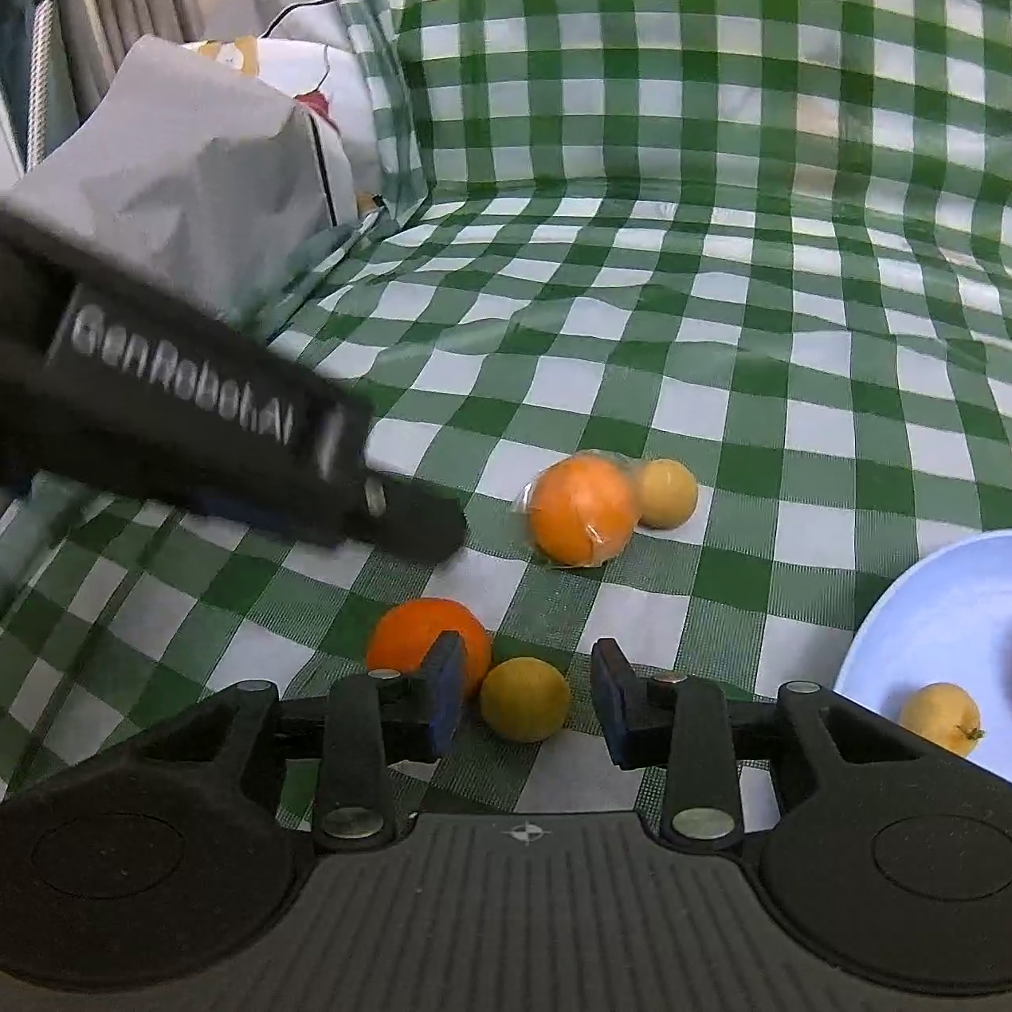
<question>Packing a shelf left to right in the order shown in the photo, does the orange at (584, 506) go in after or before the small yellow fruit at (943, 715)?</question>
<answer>before</answer>
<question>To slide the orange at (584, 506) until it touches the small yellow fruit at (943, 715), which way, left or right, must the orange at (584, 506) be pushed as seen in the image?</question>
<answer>right</answer>
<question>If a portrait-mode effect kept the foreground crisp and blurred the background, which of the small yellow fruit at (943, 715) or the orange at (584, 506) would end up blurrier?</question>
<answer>the orange</answer>
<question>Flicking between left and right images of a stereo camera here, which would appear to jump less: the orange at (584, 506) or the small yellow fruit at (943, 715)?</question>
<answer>the orange</answer>
